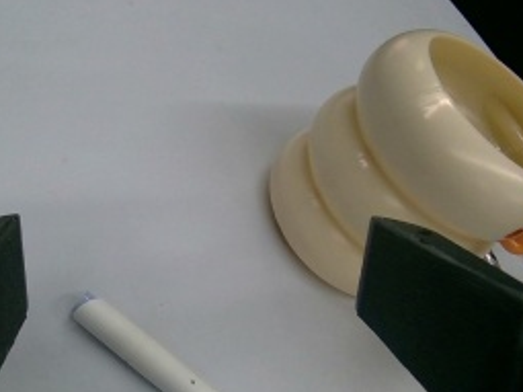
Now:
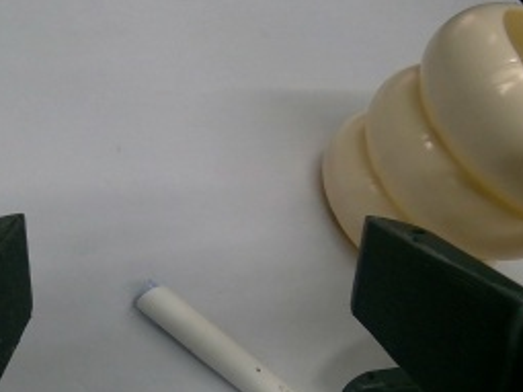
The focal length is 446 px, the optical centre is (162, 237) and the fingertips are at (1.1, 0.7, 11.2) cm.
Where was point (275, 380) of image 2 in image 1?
out of view
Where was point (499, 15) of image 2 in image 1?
[426, 42]
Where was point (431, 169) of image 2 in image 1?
[366, 186]
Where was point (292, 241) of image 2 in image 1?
[237, 254]
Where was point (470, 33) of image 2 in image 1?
[401, 58]
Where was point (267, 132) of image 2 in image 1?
[217, 146]
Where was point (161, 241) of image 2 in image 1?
[102, 252]
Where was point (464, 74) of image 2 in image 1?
[393, 97]
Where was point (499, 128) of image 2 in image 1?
[424, 149]
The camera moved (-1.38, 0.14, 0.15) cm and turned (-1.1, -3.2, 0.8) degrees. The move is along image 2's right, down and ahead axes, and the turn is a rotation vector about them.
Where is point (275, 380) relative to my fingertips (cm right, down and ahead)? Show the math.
In image 1: out of view, so can't triangulate
Depth by eye ≈ 16.3 cm
Right of the camera = (x - centre x) * depth / focal length = (275 - 162) * 16.3 / 446 = 4.1 cm
Down from the camera = (y - centre y) * depth / focal length = (380 - 237) * 16.3 / 446 = 5.2 cm
Offset = (right, down, depth) - fingertips = (4.1, 5.2, 16.3) - (1.1, 0.7, 11.2) = (3.0, 4.5, 5.1) cm
If I closed now, would that point be between the fingertips? no
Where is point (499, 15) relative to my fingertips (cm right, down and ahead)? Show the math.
In image 1: (426, 42)
Lens distortion: small
With the camera's turn undone = (426, 42) rotated by (1.1, 3.2, -0.8) degrees = (460, 20)
Parallax in x = 460 - 499 = -39 px
Pixels from centre = 460 - 162 = 298 px
Depth = (focal length * move right - pixels from centre * move ahead) / parallax = (446 * (-1.38) - 298 * 0.15) / (-39) = (-615.48 - 44.7) / (-39) = -660.18 / (-39) = 16.9 cm
Right of the camera ≈ 12.9 cm
Down from the camera ≈ -8.5 cm
Offset = (right, down, depth) - fingertips = (12.9, -8.5, 16.9) - (1.1, 0.7, 11.2) = (11.8, -9.2, 5.7) cm
If I closed now, would that point be between the fingertips? no
